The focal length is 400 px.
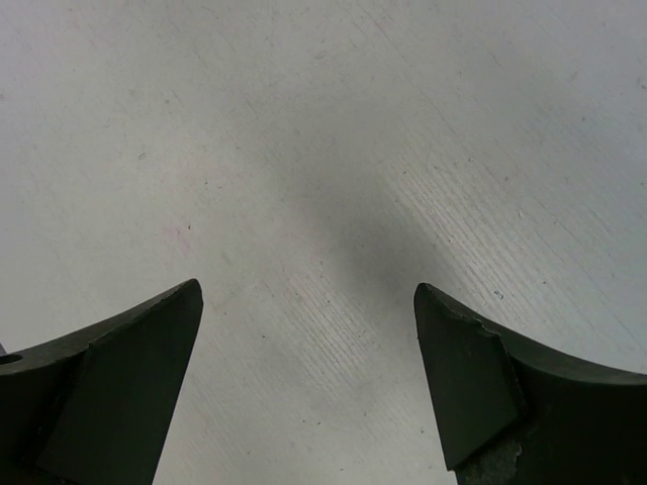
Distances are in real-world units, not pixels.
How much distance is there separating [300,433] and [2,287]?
0.913ft

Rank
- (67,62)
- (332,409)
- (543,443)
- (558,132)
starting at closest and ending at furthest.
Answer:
(543,443) < (558,132) < (332,409) < (67,62)

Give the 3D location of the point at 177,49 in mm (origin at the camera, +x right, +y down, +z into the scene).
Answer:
(-108, -147, 288)

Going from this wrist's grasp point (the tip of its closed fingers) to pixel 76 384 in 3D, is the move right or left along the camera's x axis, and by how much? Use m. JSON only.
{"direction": "left", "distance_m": 0.040}

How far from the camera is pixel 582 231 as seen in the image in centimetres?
23.3

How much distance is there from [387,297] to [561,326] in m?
0.105

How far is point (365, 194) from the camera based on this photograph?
26.1cm

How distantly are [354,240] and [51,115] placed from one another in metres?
0.265

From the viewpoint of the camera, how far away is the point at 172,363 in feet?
0.400

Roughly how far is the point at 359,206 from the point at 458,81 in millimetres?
99

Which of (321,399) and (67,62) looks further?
(67,62)

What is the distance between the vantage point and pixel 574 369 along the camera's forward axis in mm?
74

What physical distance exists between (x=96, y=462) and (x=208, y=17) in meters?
0.293

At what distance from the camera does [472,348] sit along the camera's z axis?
0.097 m

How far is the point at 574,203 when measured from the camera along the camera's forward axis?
0.233 meters

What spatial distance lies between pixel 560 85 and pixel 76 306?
377 mm

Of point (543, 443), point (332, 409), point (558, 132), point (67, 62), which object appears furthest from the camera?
point (67, 62)

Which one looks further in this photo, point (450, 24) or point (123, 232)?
point (123, 232)

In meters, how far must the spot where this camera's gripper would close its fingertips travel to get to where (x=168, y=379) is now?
0.056

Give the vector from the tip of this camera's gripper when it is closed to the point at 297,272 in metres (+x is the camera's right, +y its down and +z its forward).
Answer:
(-0.012, 0.000, 0.123)

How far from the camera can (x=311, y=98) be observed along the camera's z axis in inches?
10.51

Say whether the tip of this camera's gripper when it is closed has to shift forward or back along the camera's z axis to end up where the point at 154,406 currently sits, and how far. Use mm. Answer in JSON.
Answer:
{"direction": "back", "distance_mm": 40}

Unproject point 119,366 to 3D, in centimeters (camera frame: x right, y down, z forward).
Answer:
(-4.7, 2.7, 9.0)

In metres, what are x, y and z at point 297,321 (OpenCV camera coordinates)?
(-0.018, 0.050, 0.273)

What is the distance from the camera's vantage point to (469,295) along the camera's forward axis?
248 millimetres

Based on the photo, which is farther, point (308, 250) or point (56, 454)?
point (308, 250)

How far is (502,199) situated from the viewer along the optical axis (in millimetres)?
242
